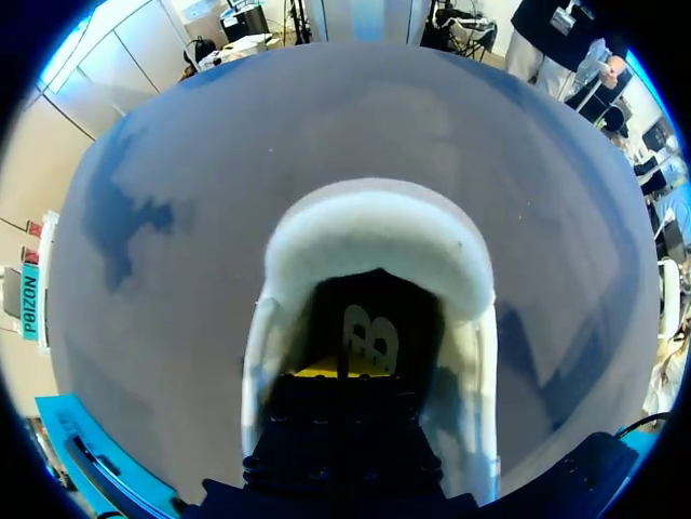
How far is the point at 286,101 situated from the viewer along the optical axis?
0.626ft

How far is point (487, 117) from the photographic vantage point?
17.5 cm

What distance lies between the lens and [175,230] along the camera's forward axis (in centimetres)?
16.9

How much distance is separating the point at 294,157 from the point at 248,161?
0.141 ft

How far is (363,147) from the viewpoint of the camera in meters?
0.171

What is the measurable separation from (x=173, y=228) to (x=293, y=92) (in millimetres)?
188

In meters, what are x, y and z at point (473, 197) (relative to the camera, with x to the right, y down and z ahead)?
(0.104, -0.054, 0.157)

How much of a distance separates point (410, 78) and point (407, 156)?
13.2 cm

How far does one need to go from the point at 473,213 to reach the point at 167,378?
0.299 m

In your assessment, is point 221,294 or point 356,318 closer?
point 356,318

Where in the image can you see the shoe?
(378, 233)

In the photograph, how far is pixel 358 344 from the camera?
10.3 centimetres

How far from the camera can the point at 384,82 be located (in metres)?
0.190

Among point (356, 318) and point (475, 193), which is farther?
point (475, 193)

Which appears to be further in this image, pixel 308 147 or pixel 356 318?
pixel 308 147

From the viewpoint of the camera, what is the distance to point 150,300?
15.8 centimetres

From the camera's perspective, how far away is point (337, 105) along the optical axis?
0.603ft

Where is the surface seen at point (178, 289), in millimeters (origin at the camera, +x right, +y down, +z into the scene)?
(-141, 21, 158)
